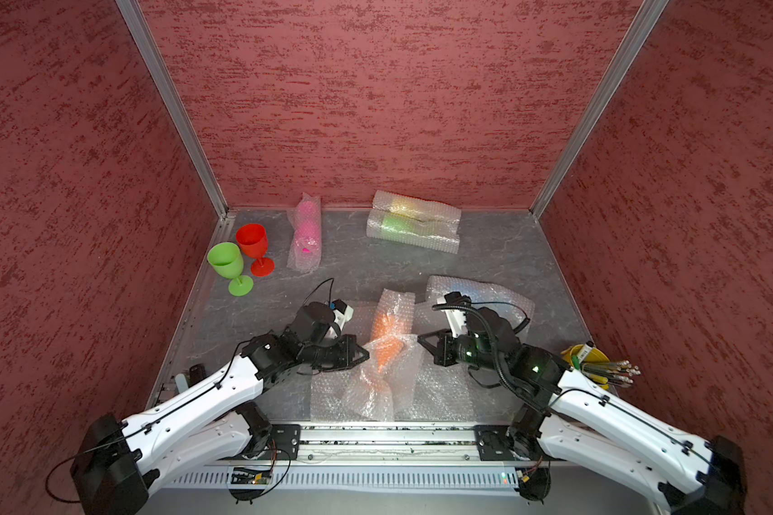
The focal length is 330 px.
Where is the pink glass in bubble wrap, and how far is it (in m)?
(305, 242), 1.032 m
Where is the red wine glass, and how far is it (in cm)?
(252, 239), 95.5 cm
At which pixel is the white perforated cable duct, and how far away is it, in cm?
(501, 477), 71.9 cm
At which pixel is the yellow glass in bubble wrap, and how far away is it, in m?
(420, 209), 1.127 m
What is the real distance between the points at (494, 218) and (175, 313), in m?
1.116
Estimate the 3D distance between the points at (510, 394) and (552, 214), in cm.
67.1
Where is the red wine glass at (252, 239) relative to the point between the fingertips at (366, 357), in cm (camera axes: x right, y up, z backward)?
-33.0, 27.0, -20.6
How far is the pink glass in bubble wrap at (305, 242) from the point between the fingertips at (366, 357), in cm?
42.9
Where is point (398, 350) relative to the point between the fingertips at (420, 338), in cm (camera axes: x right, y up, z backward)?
-4.9, -3.0, -0.7
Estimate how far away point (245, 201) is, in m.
1.257
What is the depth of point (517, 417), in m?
0.687
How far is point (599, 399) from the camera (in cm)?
49.6
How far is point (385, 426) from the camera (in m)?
0.788
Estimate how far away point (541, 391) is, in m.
0.529
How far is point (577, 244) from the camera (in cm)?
104.6
